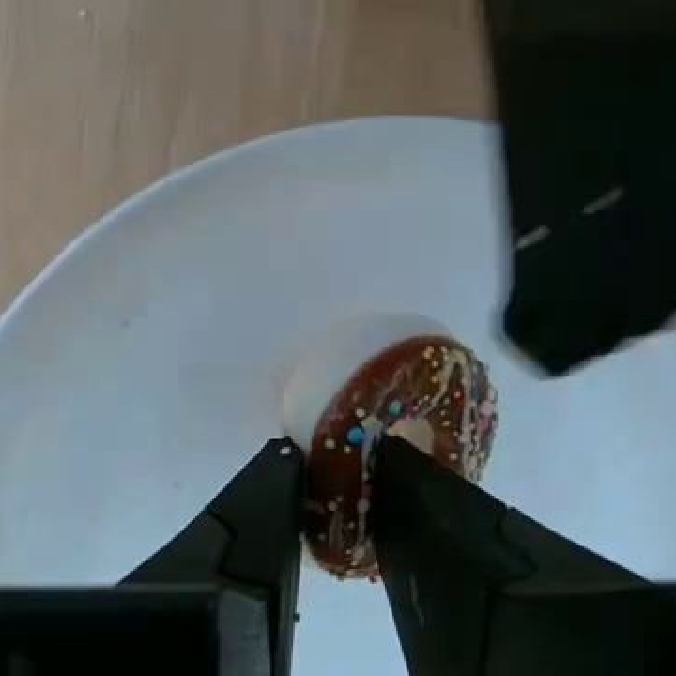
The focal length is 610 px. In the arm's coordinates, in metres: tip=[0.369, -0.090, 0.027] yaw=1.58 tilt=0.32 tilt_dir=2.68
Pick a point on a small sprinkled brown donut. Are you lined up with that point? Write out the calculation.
Small sprinkled brown donut: pixel (408, 384)
Spot straight below the gripper: (329, 449)
Error right in the image ≈ 0.012 m
Error up in the image ≈ 0.013 m
Image right, in the arm's axes = (cos(yaw), sin(yaw)) = (cos(1.58), sin(1.58)) = (-0.009, 1.000)
Image up, in the arm's axes = (-sin(yaw), cos(yaw)) = (-1.000, -0.009)
Move = error right · image right + error up · image up = 0.012 · (-0.009, 1.000) + 0.013 · (-1.000, -0.009) = (-0.013, 0.012) m
Target = tip + move = (0.369, -0.090) + (-0.013, 0.012) = (0.356, -0.078) m
Distance to move = √((-0.013)² + 0.012²) = 0.018 m
Lined up (within 0.02 m)? 0.018 < 0.02, so yes
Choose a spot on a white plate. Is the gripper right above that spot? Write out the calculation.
White plate: pixel (100, 376)
Spot straight below the gripper: (329, 449)
Error right in the image ≈ -0.042 m
Error up in the image ≈ 0.012 m
Image right, in the arm's axes = (cos(yaw), sin(yaw)) = (cos(1.58), sin(1.58)) = (-0.009, 1.000)
Image up, in the arm's axes = (-sin(yaw), cos(yaw)) = (-1.000, -0.009)
Move = error right · image right + error up · image up = -0.042 · (-0.009, 1.000) + 0.012 · (-1.000, -0.009) = (-0.012, -0.042) m
Target = tip + move = (0.369, -0.090) + (-0.012, -0.042) = (0.357, -0.132) m
Distance to move = √((-0.012)² + (-0.042)²) = 0.044 m
Lined up (within 0.02 m)? 0.044 ≥ 0.02, so no
